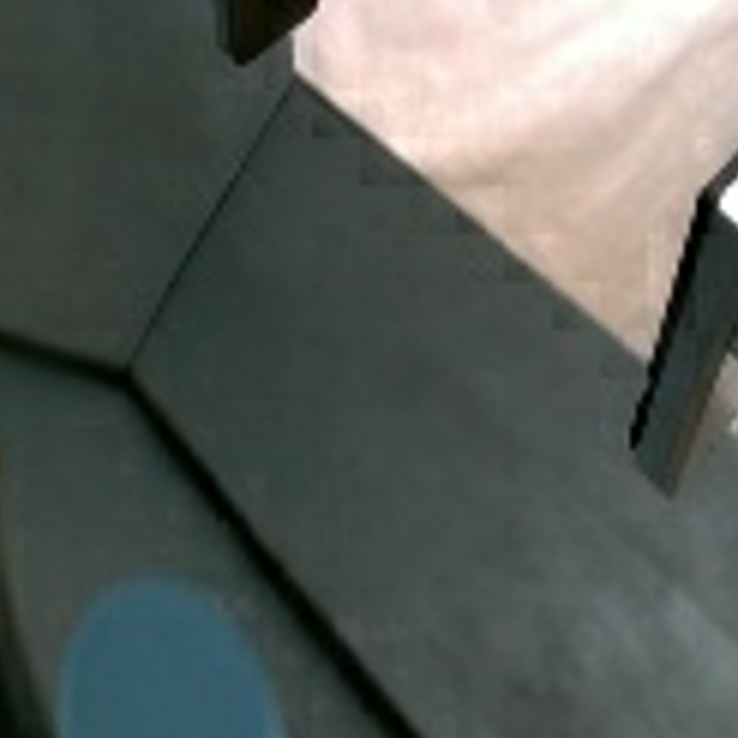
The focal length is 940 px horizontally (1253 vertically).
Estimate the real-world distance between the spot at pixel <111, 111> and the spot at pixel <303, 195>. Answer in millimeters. ~116 millimeters
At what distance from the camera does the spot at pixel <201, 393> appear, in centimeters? ~46.2 centimeters
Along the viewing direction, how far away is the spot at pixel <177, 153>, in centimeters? ~52.0 centimeters
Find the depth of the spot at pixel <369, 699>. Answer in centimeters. ~37.9 centimeters
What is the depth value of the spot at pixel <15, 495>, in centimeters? ~33.7 centimeters
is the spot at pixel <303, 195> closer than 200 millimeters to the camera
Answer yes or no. no
